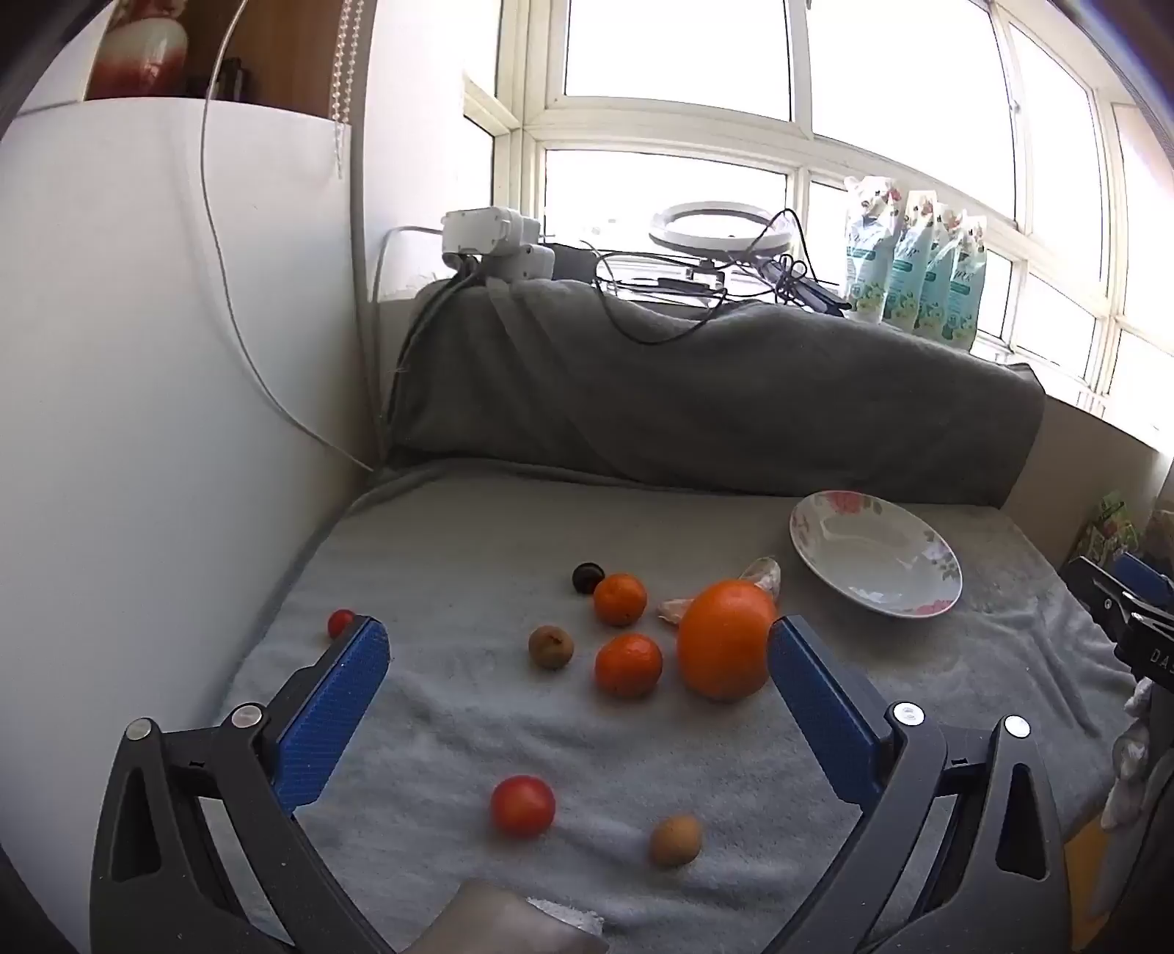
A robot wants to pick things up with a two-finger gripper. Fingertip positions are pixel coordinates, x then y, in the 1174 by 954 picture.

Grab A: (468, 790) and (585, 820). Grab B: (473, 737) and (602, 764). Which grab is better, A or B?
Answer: A

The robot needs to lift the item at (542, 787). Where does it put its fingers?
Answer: [[472, 819], [575, 801]]

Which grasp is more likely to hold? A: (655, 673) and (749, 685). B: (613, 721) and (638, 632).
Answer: B

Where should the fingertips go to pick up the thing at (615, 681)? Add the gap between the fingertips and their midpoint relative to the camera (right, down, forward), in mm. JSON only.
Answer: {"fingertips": [[578, 666], [676, 680]], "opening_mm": 61, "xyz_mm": [30, 113, 258]}

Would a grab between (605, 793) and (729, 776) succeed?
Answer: No

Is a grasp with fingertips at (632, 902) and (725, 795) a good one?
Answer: Yes

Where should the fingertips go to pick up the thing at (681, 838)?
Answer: [[628, 838], [717, 842]]

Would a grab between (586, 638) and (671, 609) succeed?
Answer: No

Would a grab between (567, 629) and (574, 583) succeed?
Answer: No

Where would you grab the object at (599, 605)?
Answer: [[564, 597], [674, 616]]

